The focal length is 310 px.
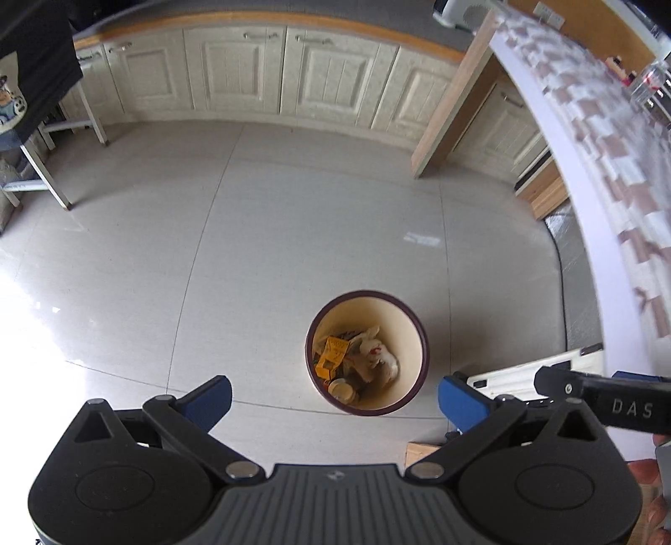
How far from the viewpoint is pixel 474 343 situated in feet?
2.997

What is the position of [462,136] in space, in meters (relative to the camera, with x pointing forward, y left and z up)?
(1.003, -0.488, 0.650)

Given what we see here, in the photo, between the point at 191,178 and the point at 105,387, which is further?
the point at 191,178

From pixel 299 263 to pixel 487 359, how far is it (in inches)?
25.78

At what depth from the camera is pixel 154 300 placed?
31.10 inches

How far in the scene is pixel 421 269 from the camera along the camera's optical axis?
96.1 cm

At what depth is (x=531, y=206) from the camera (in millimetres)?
1180

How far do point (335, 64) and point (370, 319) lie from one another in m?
0.812

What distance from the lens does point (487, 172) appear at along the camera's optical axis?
1.161 meters

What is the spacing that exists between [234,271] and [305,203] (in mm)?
318

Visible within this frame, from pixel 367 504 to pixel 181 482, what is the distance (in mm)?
38

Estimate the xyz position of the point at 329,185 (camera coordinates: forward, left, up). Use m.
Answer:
(1.004, 0.019, 0.408)

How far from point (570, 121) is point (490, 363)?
0.785m

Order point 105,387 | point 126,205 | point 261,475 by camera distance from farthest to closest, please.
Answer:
1. point 126,205
2. point 105,387
3. point 261,475

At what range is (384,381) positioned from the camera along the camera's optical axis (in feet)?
2.271

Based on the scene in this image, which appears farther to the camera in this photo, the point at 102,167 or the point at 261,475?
the point at 102,167

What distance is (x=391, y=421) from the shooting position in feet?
2.626

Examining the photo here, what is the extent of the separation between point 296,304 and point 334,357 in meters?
0.218

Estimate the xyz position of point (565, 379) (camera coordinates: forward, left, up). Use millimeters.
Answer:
(134, -126, -40)

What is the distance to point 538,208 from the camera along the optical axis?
1.141 m

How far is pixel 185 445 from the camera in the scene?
2.72 inches

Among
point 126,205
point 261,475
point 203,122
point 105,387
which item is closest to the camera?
point 261,475

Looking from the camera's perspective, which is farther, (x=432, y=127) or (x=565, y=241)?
(x=565, y=241)
